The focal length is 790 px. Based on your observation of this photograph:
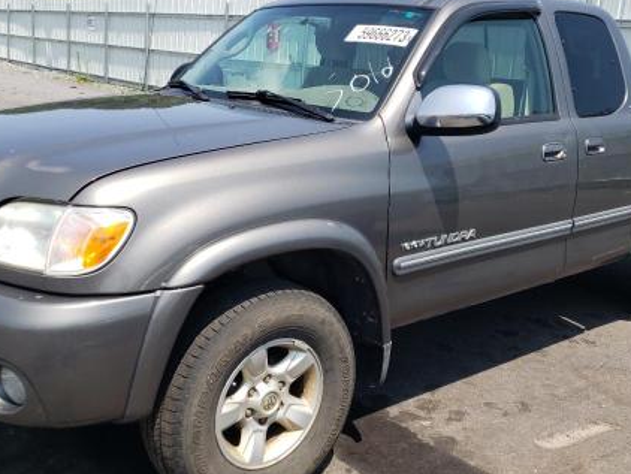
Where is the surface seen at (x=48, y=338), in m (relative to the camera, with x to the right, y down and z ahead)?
(-0.78, 0.30, 2.35)

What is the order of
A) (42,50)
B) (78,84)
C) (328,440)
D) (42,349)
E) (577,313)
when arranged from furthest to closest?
1. (42,50)
2. (78,84)
3. (577,313)
4. (328,440)
5. (42,349)

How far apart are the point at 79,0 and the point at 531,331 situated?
22.6m

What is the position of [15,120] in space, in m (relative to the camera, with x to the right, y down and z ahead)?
(-1.17, -0.46, 3.12)

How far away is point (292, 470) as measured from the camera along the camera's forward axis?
2925mm

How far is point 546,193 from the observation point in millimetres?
3676

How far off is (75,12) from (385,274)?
23805mm

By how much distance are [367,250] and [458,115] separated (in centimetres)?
62

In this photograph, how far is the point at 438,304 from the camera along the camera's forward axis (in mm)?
3407

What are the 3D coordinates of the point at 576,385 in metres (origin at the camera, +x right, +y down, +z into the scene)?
(1.36, 0.77, 4.11)

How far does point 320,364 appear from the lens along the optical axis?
2944 millimetres

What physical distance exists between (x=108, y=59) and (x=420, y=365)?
66.0ft

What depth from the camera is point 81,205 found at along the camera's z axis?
2413mm

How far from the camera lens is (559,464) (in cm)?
331

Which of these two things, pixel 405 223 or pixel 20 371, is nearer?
pixel 20 371

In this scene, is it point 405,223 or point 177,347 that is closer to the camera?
point 177,347

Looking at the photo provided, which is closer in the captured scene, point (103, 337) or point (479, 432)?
point (103, 337)

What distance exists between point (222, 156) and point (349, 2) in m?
1.50

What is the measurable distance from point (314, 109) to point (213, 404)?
126cm

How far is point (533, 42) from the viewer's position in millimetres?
3858

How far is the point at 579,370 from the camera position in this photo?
14.1 ft

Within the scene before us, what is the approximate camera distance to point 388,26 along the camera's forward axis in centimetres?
346

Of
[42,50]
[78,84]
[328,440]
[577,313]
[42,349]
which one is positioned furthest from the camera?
[42,50]
